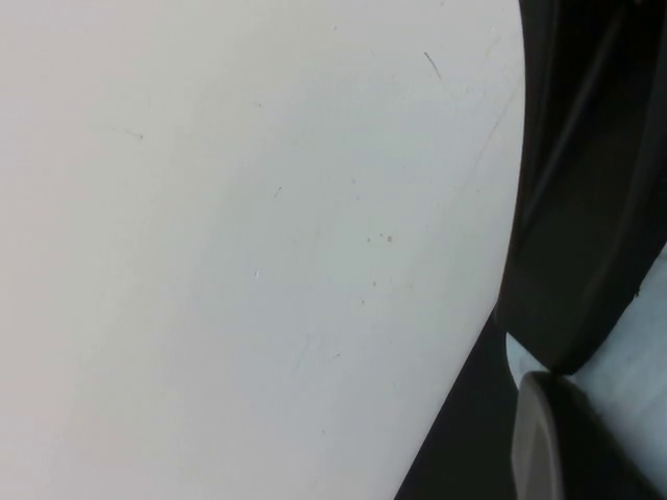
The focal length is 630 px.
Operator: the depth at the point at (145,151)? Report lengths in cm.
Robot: around 46.2 cm
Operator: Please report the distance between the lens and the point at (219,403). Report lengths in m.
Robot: around 0.519 m
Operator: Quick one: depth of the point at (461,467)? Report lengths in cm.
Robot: around 57.4 cm
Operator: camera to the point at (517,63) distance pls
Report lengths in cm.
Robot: around 60.1 cm
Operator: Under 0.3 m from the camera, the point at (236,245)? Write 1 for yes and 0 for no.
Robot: 0
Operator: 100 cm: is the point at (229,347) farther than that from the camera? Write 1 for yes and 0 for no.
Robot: 0
